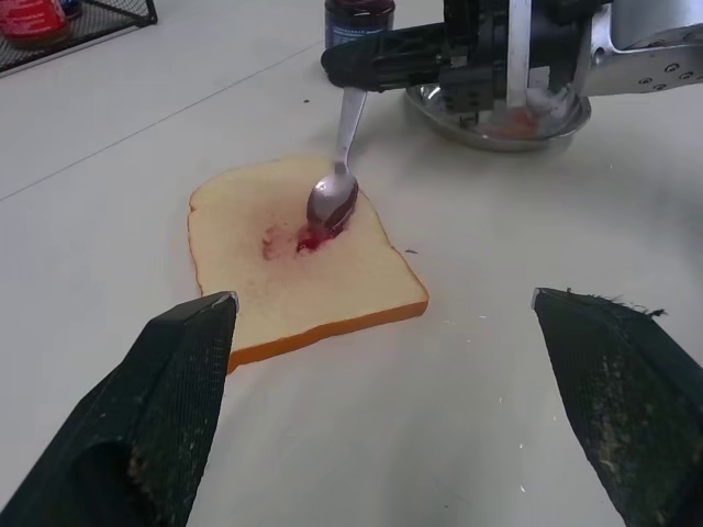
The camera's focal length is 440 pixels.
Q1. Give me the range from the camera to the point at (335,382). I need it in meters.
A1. 0.189

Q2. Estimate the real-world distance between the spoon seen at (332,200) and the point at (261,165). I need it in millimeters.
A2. 57

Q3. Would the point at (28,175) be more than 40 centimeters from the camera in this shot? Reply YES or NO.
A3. NO

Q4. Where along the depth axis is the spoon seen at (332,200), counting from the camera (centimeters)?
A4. 24.4

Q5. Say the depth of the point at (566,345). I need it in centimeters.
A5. 8.9

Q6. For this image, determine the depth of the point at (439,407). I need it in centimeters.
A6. 18.2

